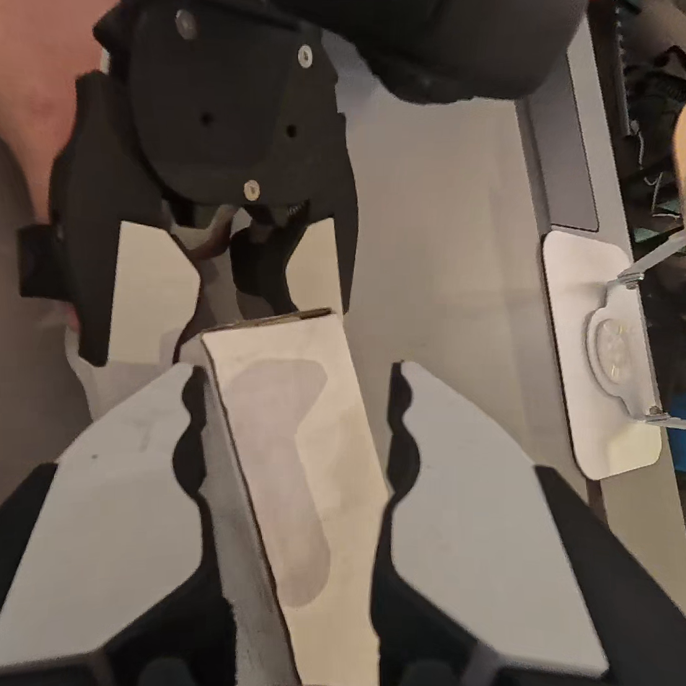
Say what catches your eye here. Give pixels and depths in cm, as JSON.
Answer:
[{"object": "mailer box", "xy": [292, 466], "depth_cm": 14.4}]

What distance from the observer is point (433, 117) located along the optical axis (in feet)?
1.36

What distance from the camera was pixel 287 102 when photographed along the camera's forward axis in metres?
0.16

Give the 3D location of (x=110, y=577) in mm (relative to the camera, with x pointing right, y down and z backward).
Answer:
(-33, 33, -64)

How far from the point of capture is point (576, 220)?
0.53 meters

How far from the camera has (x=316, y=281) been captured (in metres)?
0.19

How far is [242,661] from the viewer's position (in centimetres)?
15.0

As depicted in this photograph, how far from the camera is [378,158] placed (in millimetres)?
366

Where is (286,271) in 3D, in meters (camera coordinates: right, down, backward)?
(-0.021, -0.024, -0.179)

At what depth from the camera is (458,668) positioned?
0.204ft

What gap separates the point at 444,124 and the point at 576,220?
0.19 meters

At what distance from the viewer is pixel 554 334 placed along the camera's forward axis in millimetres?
456
